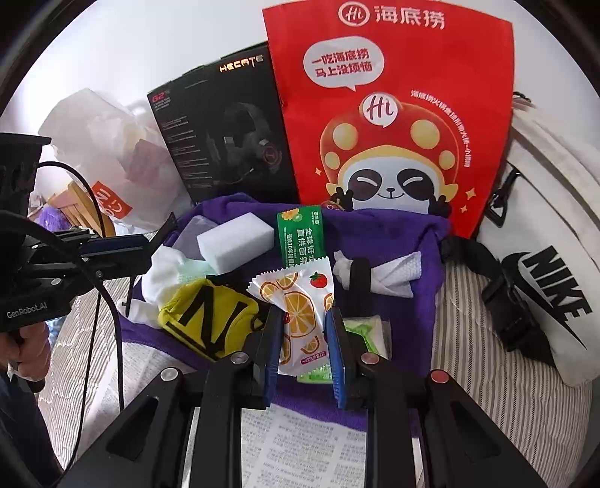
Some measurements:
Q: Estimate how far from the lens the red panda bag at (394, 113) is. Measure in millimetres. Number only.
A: 170
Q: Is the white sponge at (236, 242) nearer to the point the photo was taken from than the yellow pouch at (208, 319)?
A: No
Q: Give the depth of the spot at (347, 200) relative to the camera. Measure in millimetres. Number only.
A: 258
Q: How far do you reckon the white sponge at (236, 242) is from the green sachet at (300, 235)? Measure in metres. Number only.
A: 0.072
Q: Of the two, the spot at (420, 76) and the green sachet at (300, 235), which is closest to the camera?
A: spot at (420, 76)
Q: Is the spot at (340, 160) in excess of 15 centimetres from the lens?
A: Yes
